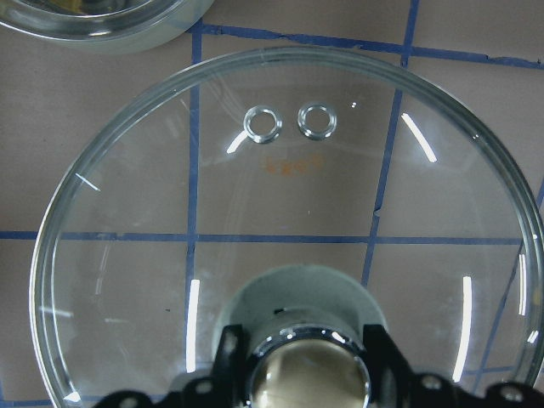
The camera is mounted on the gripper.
Question: What's the distance from my viewpoint to the spot at (223, 361)?
Answer: approx. 0.127 m

Question: What distance separates the spot at (340, 357) from the camera?
Answer: approx. 0.131 m

Question: Depth reading at the spot at (1, 244)?
Answer: approx. 0.455 m

Question: Give me the depth of the spot at (497, 158).
Answer: approx. 0.196 m

